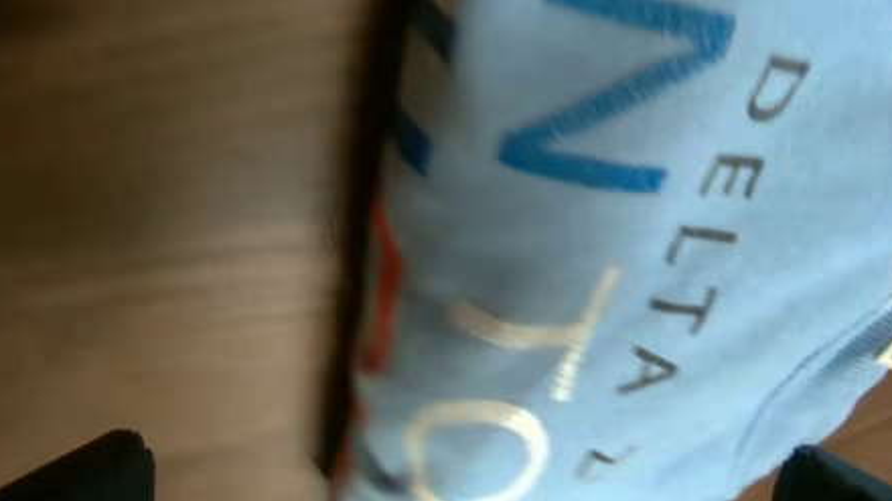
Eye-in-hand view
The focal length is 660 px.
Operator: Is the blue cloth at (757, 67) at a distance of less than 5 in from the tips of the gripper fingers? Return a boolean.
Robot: True
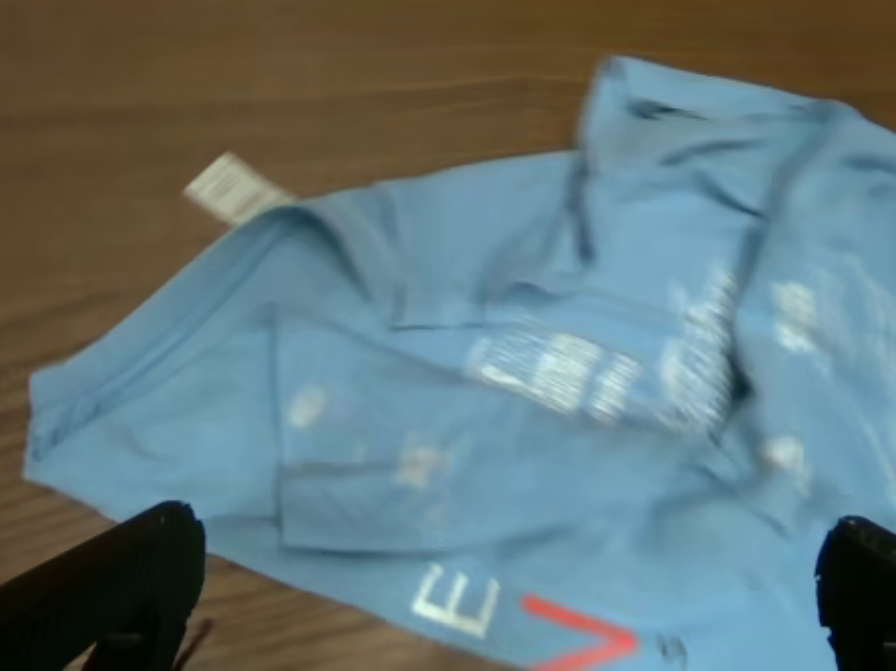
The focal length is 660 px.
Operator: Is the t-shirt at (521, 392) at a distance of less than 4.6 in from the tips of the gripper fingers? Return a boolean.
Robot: False
